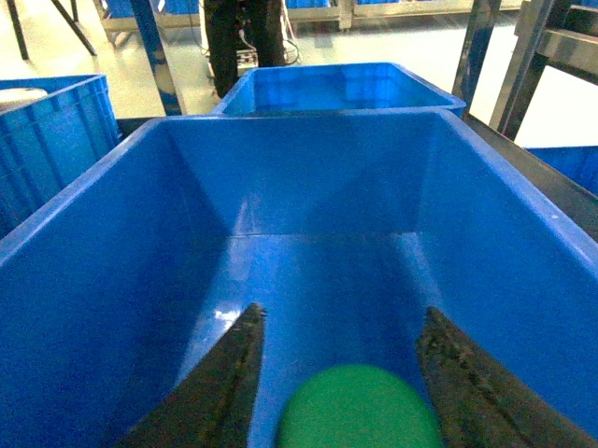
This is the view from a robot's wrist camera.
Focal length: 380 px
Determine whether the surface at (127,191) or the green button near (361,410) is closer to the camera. the green button near (361,410)
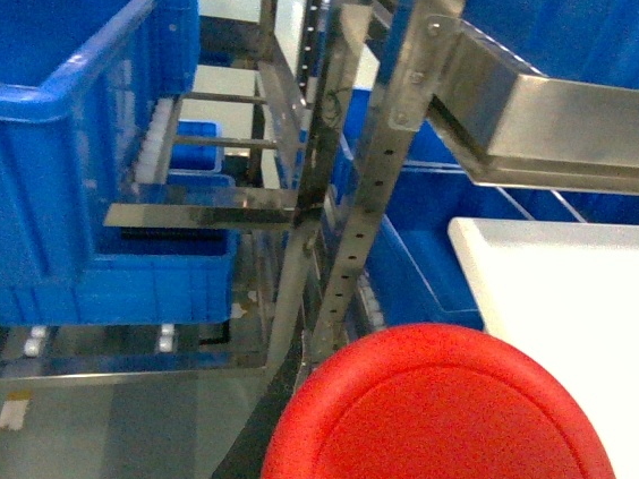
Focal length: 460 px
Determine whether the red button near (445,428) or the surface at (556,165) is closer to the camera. the red button near (445,428)
